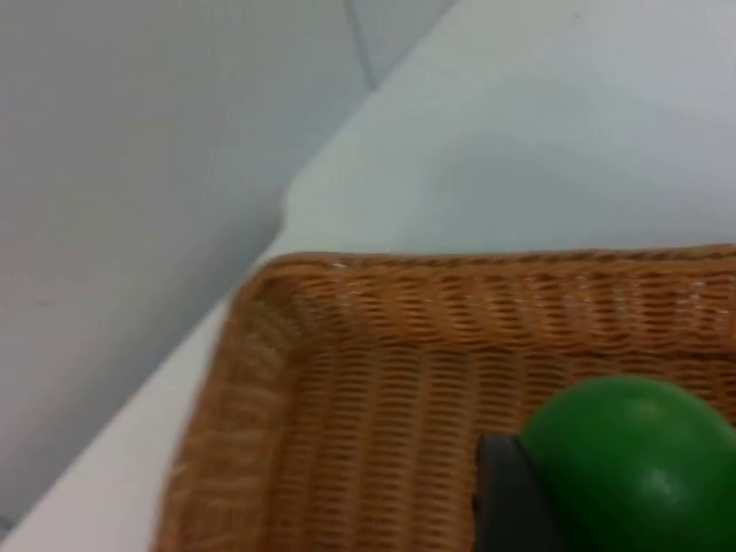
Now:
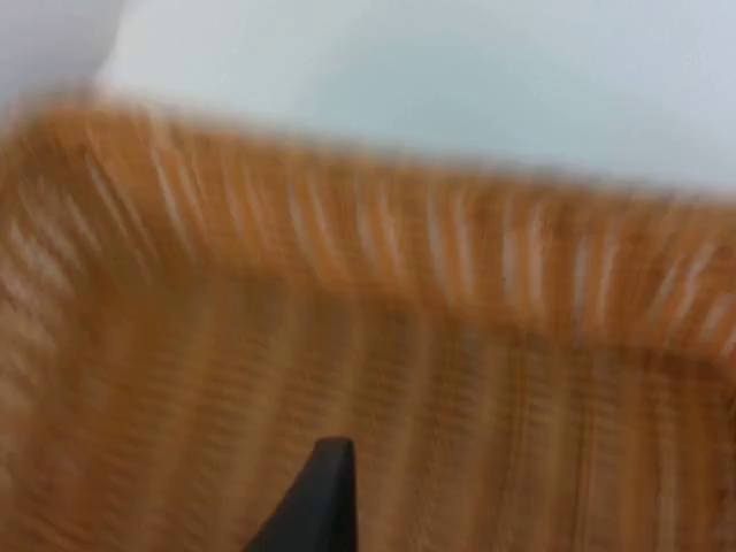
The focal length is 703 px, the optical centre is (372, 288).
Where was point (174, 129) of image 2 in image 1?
[348, 257]
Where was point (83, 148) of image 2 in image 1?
[290, 283]
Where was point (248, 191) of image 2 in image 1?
[399, 288]
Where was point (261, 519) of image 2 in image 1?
on the gripper
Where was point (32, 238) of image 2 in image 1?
[267, 340]
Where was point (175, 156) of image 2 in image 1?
[349, 274]
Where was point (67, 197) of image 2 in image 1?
[282, 310]
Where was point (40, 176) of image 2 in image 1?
[266, 300]
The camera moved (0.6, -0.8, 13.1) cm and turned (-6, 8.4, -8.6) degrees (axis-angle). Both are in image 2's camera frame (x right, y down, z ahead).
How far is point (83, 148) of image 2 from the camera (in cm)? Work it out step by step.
Match in image 1: (290, 283)
Lens distortion: small
Corrected for the turn = (290, 283) rotated by (6, -8.4, 8.6) degrees = (190, 187)
Disparity in x = 190 - 83 = 107 px
Pixels from centre = 190 - 372 = -182 px
Depth = (focal length * move right - pixels from centre * move ahead) / disparity = (703 * 0.6 - (-182) * 13.1) / 107 = (421.8 - (-2384.2)) / 107 = 2806 / 107 = 26.2 cm
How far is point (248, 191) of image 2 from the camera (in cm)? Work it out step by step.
Match in image 1: (399, 288)
Lens distortion: small
Corrected for the turn = (399, 288) rotated by (6, -8.4, 8.6) degrees = (301, 210)
Disparity in x = 301 - 248 = 53 px
Pixels from centre = 301 - 372 = -71 px
Depth = (focal length * move right - pixels from centre * move ahead) / disparity = (703 * 0.6 - (-71) * 13.1) / 53 = (421.8 - (-930.1)) / 53 = 1351.9 / 53 = 25.5 cm
